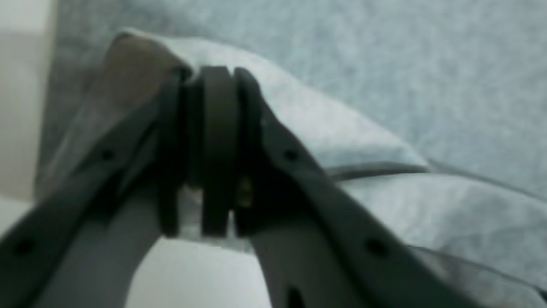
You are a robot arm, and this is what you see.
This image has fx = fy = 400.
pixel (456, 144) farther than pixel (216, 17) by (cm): 5.7
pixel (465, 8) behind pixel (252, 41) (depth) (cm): 4.7
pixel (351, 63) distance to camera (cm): 24.3
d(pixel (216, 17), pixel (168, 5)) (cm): 2.7
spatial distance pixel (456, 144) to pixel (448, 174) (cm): 2.1
